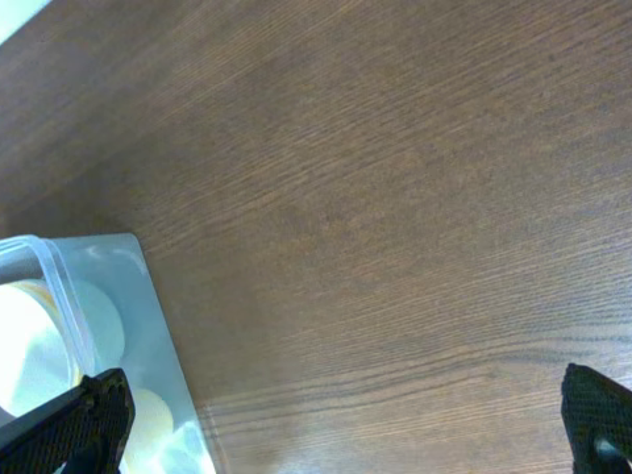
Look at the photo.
Let me know the depth of pixel column 232, row 29. A rough figure will do. Reply in plain English.
Answer:
Close to 0.33 m.
What distance is pixel column 358, row 254 from the camera at? A rough figure will do. Reply in plain English.
Answer:
Looks like 0.32 m.
For this image, determine the depth of pixel column 262, row 287. A rough figure will do. Reply in plain English.
Answer:
That's 0.35 m.
Range to pixel column 487, row 389? A rough figure will do. Reply in plain English.
Answer:
I'd estimate 0.30 m.
Say whether pixel column 587, row 408 is located less than 0.2 m from the camera that shot this.
Answer:
yes
what is distance of pixel column 369, row 352 to the camera
A rough figure will do. Reply in plain English.
Answer:
It's about 0.32 m away.
How far apart, point to point, are pixel column 232, row 29 and pixel column 263, row 371? A rough figure will do. Reply in plain English.
Answer:
0.27 m or so.
